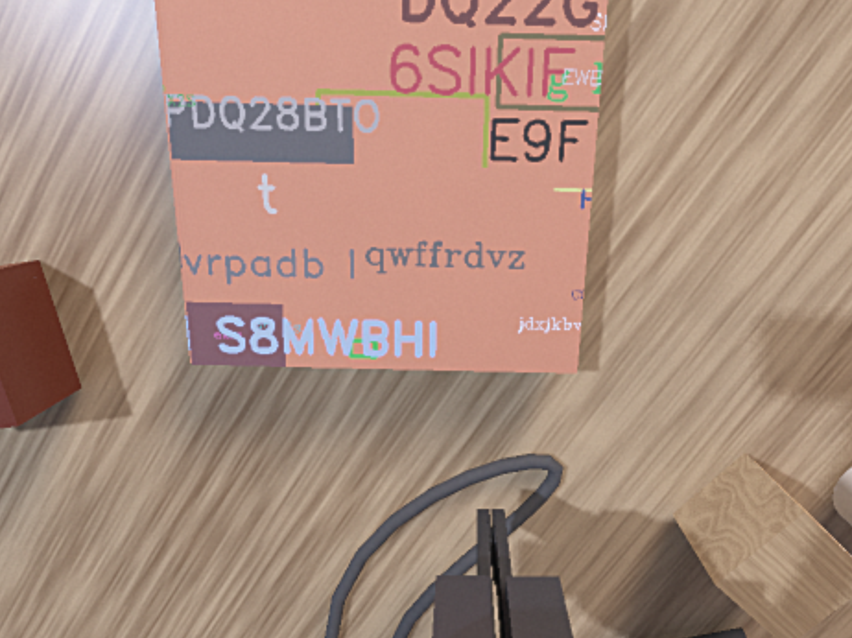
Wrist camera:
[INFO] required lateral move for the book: left
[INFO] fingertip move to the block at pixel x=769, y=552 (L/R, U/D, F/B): 84 millimeters right, 1 millimeter down, 8 millimeters back
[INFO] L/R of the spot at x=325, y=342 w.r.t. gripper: left
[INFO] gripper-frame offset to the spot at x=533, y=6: 10 millimeters right, 153 millimeters up, 8 millimeters forward
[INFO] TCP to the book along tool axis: 8 millimeters
